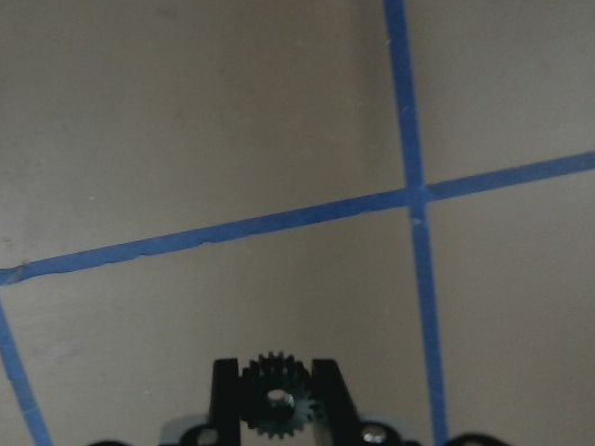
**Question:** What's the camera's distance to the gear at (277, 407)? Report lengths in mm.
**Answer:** Approximately 135 mm.

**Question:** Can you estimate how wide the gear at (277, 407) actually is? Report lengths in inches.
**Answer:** I'd estimate 0.7 in.

